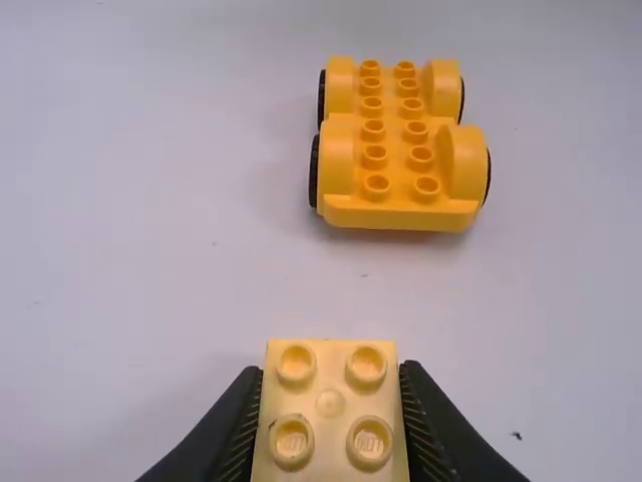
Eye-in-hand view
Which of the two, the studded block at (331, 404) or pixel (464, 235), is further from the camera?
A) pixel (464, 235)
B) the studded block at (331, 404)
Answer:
A)
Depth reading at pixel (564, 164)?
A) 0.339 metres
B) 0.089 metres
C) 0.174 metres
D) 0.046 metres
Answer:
C)
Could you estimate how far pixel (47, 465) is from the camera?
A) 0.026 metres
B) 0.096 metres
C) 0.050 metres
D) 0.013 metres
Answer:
B)
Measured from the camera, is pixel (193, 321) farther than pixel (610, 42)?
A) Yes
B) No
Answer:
B)
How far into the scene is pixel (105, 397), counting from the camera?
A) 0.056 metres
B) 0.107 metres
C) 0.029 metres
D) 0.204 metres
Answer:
B)
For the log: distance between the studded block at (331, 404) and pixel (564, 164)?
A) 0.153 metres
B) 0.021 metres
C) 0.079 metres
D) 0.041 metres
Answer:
A)
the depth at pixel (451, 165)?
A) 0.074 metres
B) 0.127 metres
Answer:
B)
